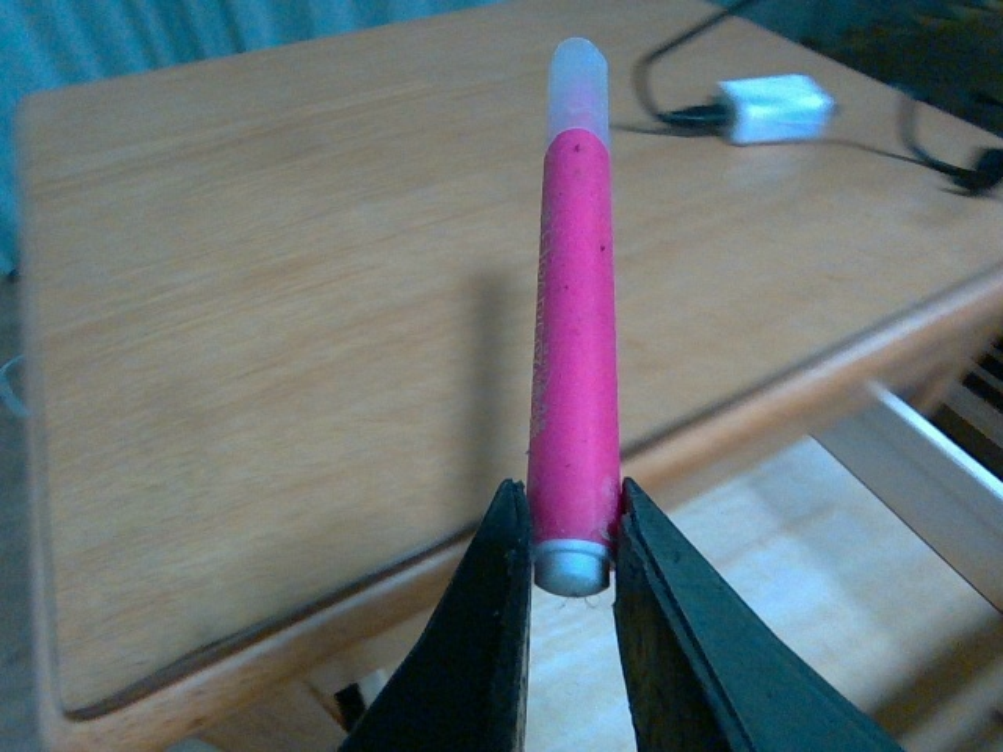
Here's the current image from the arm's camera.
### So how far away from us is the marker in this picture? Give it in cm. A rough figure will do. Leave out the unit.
11

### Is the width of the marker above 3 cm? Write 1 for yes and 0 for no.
0

